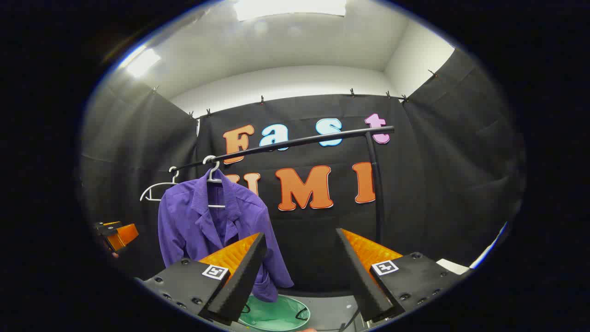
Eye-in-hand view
For this image, determine the depth of the surface at 404,204. Roughly is fine. Tell me briefly. The surface at 404,204 lies at roughly 89 cm from the camera.
Where along the depth axis is the surface at 294,115, counting from the camera? Roughly is fine. Tell me briefly. From the lens, the surface at 294,115 is about 114 cm away.
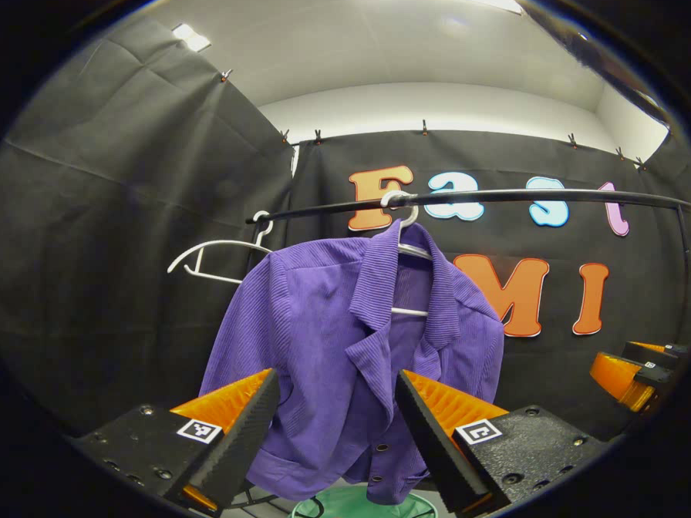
For this image, determine the depth of the purple jacket at 349,361. Roughly is fine. Tell me briefly. The purple jacket at 349,361 lies at roughly 30 cm from the camera.
Where along the depth axis is the surface at 197,371, counting from the camera? Roughly is fine. Tell me briefly. From the lens, the surface at 197,371 is about 63 cm away.
